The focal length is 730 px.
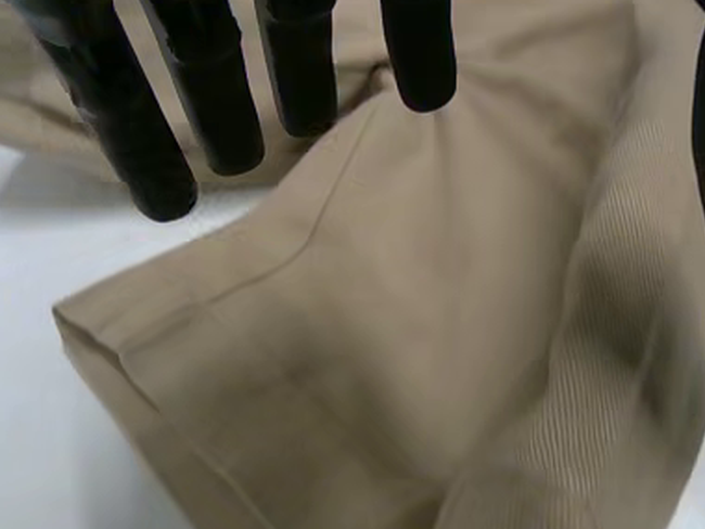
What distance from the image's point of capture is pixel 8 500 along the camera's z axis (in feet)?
0.94

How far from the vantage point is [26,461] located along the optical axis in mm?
298

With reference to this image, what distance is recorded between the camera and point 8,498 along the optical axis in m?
0.29

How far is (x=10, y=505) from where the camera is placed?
28.4 centimetres
